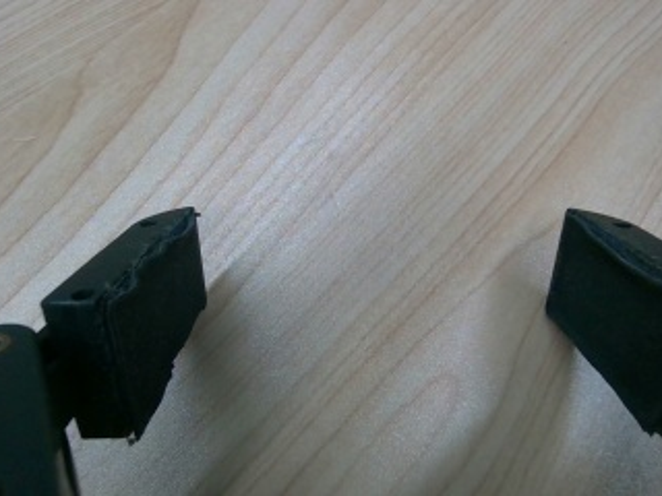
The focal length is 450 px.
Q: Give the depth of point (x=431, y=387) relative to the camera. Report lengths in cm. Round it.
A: roughly 9 cm
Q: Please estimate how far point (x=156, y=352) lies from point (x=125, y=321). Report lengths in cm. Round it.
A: roughly 1 cm
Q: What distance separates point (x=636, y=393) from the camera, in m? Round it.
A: roughly 0.07 m
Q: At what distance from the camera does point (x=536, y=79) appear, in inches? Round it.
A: roughly 5 in
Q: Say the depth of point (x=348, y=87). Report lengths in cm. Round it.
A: roughly 13 cm
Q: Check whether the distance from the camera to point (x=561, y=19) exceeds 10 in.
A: no
